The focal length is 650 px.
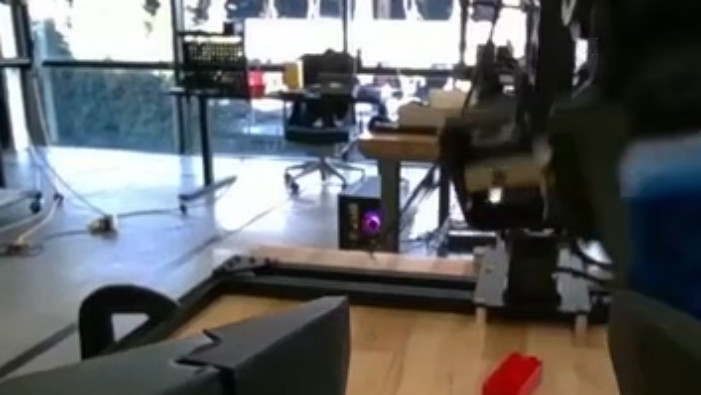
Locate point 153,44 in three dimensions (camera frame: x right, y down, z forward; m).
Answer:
(-1.428, -1.122, 4.922)

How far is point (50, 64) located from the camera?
202.47 inches

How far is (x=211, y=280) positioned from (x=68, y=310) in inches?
90.76

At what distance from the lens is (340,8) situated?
180.05 inches

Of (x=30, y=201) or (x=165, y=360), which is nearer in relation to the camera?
(x=165, y=360)

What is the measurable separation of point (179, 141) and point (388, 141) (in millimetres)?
3309

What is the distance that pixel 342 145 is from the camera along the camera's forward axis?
13.989 feet

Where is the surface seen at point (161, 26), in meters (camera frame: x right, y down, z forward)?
(-1.363, -1.247, 4.894)

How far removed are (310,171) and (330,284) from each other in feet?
12.670

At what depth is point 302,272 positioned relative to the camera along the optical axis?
31.59 inches

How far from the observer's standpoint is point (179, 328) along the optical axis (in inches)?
26.61

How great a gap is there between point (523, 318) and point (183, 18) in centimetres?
462.7

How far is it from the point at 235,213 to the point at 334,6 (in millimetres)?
1619

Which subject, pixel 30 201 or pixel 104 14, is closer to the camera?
pixel 30 201

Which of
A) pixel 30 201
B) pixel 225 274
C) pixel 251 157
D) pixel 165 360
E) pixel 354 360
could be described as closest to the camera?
pixel 165 360

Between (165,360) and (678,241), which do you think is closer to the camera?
(165,360)

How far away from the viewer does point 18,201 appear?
404.0cm

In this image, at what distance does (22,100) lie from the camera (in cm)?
503.0

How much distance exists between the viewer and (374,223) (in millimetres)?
2700

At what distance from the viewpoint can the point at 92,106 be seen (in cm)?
511.9

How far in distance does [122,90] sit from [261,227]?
6.356 feet

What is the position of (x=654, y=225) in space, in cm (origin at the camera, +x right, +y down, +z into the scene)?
(8.6, 0.8, 17.3)

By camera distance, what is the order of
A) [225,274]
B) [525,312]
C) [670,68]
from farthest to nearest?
[225,274] → [525,312] → [670,68]
